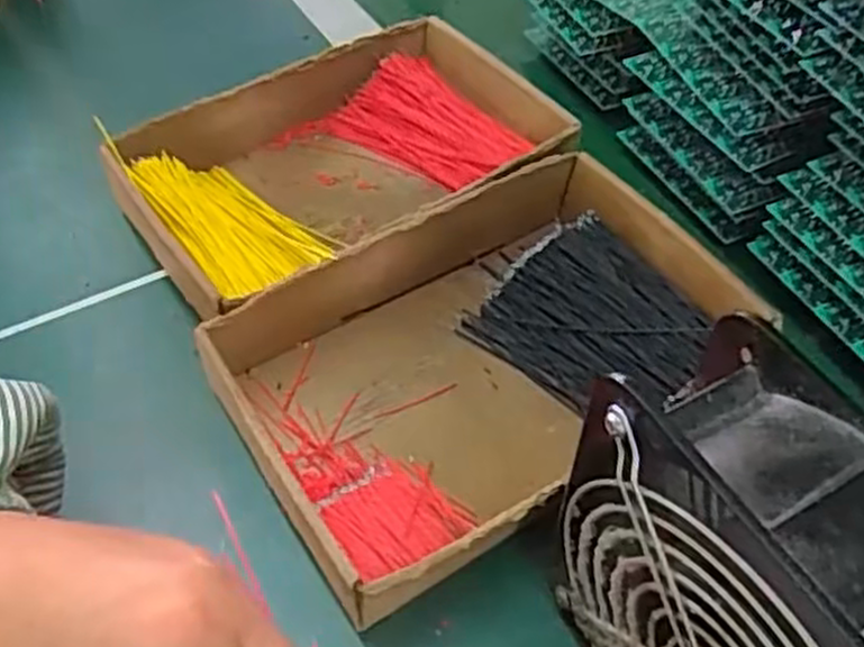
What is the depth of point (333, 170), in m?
0.470
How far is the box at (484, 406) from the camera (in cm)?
40.7
